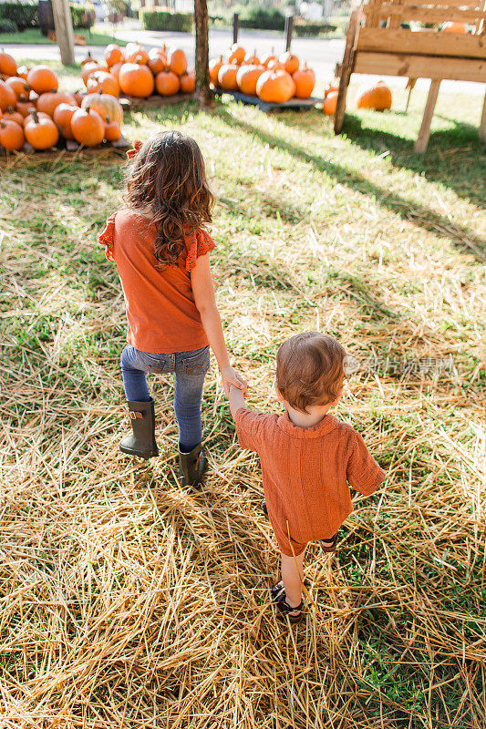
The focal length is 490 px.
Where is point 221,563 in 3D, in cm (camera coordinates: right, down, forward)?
(-9, 84, 206)

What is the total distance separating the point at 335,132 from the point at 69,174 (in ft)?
11.6

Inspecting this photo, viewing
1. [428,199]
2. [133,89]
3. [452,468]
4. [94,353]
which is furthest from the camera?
[133,89]

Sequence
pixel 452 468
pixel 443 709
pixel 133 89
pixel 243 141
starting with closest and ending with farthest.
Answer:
pixel 443 709
pixel 452 468
pixel 243 141
pixel 133 89

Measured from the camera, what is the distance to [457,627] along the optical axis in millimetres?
1863

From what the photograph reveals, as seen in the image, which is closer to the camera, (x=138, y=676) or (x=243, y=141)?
(x=138, y=676)

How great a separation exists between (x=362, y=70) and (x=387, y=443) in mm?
5577

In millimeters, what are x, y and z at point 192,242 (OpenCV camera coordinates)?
(-174, -423, 1697)

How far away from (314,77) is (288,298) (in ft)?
18.8

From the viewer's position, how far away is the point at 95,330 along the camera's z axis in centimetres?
323

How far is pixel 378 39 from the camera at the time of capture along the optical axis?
6059 mm

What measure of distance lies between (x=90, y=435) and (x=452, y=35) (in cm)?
638

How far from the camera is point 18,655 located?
175 cm

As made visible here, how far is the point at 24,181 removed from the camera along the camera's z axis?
4.95m

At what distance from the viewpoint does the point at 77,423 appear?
2.67 m

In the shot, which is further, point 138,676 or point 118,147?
point 118,147

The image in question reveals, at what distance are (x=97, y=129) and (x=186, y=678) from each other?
5372mm

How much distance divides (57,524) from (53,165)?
446cm

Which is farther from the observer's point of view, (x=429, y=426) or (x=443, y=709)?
(x=429, y=426)

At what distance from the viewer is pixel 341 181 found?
532cm

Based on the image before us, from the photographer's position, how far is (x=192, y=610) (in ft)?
6.23

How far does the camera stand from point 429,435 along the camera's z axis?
104 inches

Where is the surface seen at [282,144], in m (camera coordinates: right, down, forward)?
(0.49, -2.76, 6.13)
